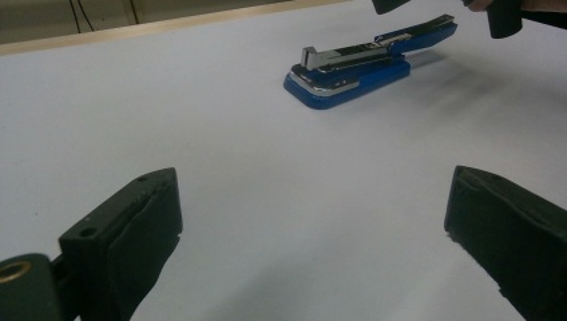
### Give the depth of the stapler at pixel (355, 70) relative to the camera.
~0.269 metres.

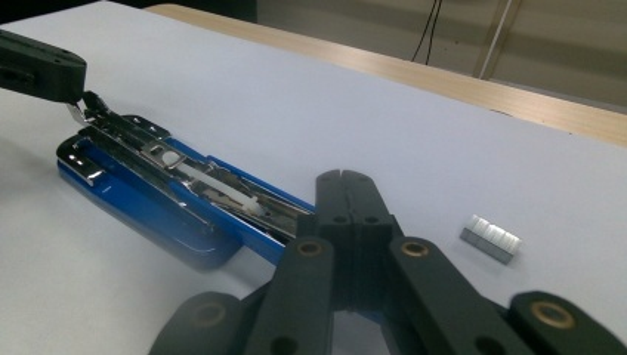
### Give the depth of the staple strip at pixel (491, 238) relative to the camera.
~0.153 metres.

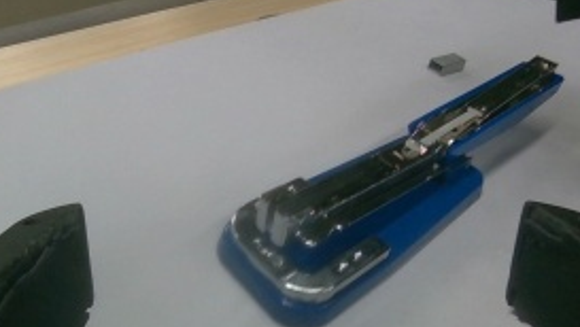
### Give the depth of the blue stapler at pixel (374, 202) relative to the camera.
~0.191 metres.

